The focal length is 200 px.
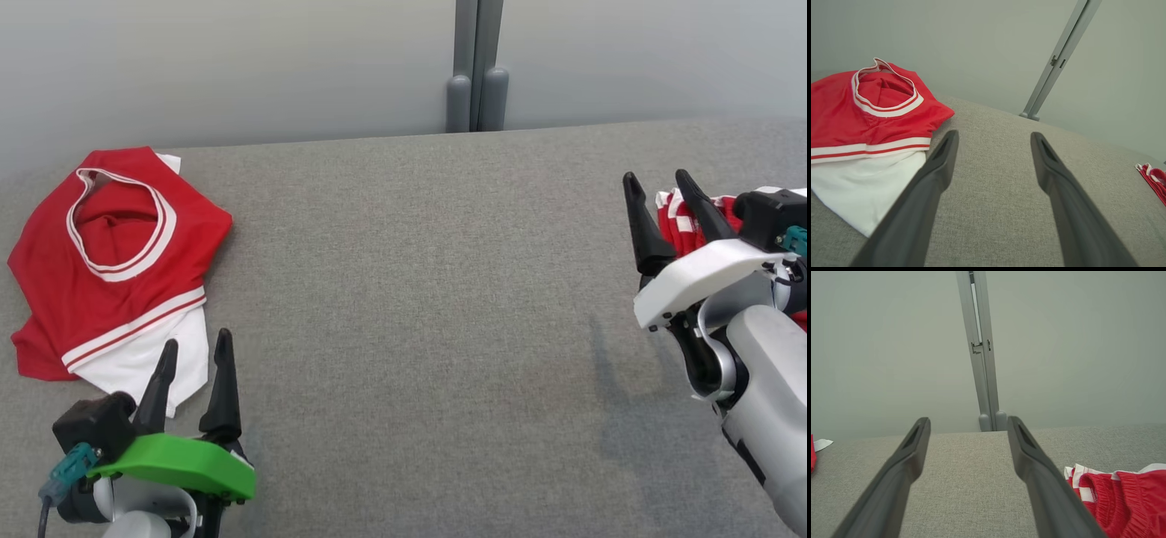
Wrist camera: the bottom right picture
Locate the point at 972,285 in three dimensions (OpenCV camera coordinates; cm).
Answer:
(-4.0, -30.5, 49.4)

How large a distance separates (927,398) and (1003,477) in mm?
433

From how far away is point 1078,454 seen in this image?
0.33 meters

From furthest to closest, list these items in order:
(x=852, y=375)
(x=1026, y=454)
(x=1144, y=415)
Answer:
(x=1144, y=415) > (x=852, y=375) > (x=1026, y=454)

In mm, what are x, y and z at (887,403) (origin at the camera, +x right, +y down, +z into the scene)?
(-353, -2, 639)

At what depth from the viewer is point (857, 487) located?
0.28 metres

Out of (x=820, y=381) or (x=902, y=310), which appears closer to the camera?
(x=902, y=310)

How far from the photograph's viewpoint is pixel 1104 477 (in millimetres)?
250

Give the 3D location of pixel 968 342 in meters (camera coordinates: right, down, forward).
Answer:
(-0.059, -0.178, 0.556)

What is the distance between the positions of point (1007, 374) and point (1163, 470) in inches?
16.87

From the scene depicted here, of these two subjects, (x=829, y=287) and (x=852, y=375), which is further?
(x=852, y=375)

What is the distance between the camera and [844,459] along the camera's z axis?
35.3cm

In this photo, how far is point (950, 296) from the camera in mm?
498

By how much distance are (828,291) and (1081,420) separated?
2.823 ft

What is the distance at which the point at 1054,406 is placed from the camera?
65.7 centimetres

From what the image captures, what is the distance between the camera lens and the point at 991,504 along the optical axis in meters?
0.25

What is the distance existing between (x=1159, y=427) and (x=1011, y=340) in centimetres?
37.1

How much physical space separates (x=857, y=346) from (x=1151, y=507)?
712 mm

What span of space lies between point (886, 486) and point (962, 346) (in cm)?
53.6

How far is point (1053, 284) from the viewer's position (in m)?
0.49

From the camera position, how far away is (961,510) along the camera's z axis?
244mm

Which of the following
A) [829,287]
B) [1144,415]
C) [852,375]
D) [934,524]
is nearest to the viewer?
[934,524]

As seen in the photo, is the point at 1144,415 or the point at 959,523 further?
the point at 1144,415
